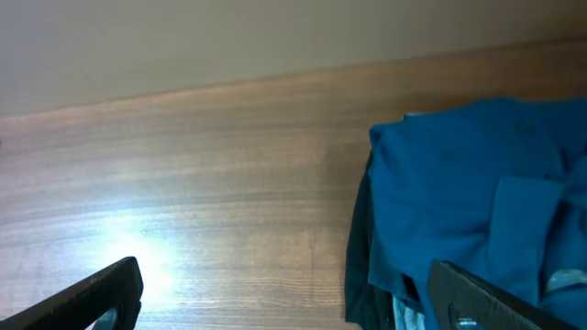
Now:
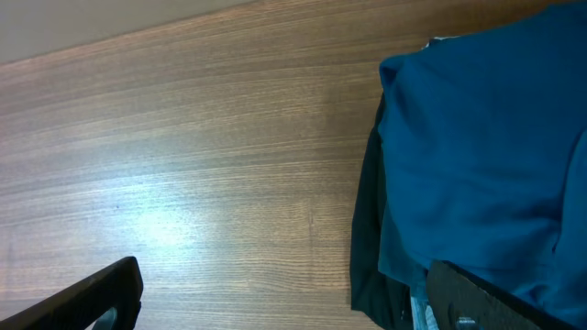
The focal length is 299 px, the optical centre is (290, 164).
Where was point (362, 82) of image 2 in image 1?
[355, 142]
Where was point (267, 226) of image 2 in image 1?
[276, 251]
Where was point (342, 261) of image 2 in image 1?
[338, 282]
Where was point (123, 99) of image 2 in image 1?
[160, 143]
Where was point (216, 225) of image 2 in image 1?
[233, 249]
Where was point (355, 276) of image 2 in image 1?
[348, 293]
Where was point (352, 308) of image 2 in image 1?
[346, 321]
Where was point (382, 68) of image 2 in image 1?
[371, 131]
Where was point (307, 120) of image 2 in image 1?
[312, 168]
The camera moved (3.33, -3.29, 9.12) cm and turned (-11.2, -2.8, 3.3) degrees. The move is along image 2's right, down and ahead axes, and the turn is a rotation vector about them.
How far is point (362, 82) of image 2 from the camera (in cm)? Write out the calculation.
In image 1: (355, 142)
Lens distortion: small
With the camera's turn undone = (355, 142) rotated by (11.2, 2.8, -3.3) degrees = (370, 77)
Shift in x = 370 − 362 = 8 px, too small to triangulate
Depth ≈ 36.2 cm
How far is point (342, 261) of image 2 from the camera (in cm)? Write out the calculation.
In image 1: (338, 282)
Lens distortion: small
With the camera's turn undone = (338, 282) rotated by (11.2, 2.8, -3.3) degrees = (355, 216)
Shift in y = 216 − 261 = -45 px
Pixels from centre = 216 − 164 = 52 px
Depth = (focal length × move down − pixels from centre × move ahead) ÷ shift = (299 × (-3.29) − 52 × 9.12) ÷ (-45) = (-983.71 − 474.24) ÷ (-45) = -1457.95 ÷ (-45) = 32.4 cm
